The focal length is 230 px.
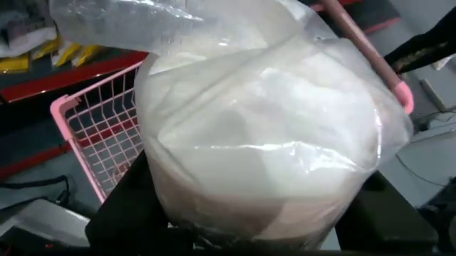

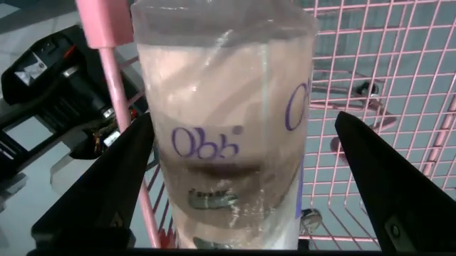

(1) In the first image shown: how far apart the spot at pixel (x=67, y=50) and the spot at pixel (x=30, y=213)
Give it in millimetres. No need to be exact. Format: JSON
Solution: {"answer_mm": 541}
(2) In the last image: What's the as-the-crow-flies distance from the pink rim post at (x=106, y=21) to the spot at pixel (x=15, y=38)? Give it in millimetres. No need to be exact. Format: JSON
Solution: {"answer_mm": 675}
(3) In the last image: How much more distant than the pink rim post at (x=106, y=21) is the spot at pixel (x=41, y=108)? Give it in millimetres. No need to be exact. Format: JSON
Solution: {"answer_mm": 509}
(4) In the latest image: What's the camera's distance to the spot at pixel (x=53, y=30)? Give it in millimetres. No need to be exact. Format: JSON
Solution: {"answer_mm": 572}
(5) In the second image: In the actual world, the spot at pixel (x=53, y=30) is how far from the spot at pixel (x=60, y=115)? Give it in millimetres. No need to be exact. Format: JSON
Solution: {"answer_mm": 216}
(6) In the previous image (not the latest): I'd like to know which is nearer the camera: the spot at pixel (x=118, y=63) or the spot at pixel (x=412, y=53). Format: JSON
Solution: {"answer": "spot at pixel (x=118, y=63)"}
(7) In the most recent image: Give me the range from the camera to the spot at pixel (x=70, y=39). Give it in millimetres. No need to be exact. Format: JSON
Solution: {"answer_mm": 591}
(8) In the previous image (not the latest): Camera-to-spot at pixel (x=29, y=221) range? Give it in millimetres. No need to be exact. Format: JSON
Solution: {"answer_mm": 756}
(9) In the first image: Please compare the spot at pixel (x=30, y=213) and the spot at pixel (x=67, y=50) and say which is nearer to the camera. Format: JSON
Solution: {"answer": "spot at pixel (x=67, y=50)"}
